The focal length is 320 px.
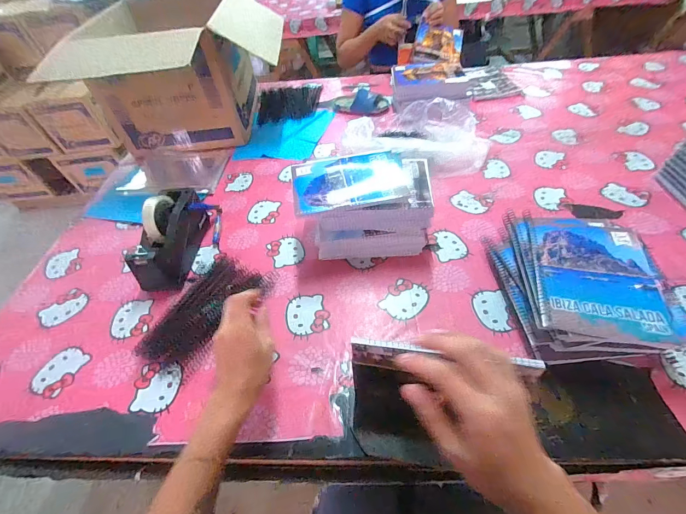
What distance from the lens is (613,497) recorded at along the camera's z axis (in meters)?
1.111

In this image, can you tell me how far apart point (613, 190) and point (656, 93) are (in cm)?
58.6

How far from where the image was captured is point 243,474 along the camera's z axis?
1.398 ft

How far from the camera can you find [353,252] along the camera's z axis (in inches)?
24.75

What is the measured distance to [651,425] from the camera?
0.424 m

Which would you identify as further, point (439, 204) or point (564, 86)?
point (564, 86)

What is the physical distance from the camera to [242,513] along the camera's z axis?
3.681ft

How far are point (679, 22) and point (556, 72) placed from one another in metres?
1.464

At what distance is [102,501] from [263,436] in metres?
1.322

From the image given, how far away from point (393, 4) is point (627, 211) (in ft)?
3.552

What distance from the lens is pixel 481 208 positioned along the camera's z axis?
700mm

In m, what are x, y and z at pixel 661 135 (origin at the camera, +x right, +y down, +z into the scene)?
(0.832, -0.316, 0.848)

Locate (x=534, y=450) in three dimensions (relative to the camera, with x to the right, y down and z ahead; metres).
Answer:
(0.152, 0.153, 0.258)

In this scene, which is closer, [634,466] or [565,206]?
[634,466]

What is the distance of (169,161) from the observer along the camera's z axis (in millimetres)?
994

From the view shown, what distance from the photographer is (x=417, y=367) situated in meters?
0.280

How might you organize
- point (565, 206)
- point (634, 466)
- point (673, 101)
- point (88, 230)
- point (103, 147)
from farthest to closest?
point (103, 147), point (673, 101), point (88, 230), point (565, 206), point (634, 466)

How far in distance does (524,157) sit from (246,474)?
2.896 ft

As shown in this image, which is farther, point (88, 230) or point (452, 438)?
point (88, 230)

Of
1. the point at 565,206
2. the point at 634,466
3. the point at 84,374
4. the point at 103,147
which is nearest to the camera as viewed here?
the point at 634,466

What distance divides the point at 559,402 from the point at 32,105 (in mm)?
2884

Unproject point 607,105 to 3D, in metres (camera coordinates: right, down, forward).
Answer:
(0.775, -0.443, 0.951)

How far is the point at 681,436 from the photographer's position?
412 mm
